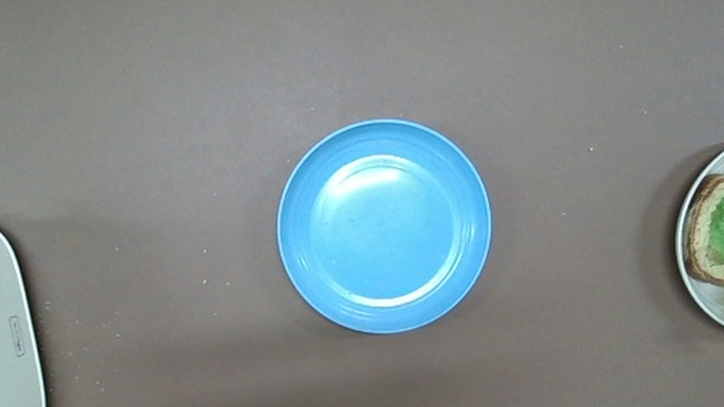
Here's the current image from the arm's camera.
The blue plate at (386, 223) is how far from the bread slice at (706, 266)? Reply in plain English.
Estimated: 30.7cm.
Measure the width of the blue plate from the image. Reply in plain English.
Looks like 19.9cm.
